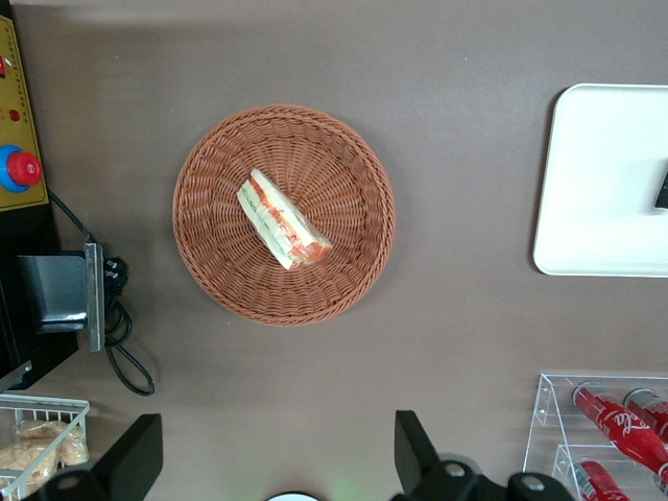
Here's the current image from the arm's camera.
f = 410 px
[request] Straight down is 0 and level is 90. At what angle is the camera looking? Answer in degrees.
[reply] 13°
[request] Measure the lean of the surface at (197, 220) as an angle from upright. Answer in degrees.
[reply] 39°
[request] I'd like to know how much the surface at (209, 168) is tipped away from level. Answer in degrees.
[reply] 60°
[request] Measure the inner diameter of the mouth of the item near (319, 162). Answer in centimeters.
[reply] 27 centimetres
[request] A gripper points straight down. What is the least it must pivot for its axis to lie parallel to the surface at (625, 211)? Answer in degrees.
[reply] 90°
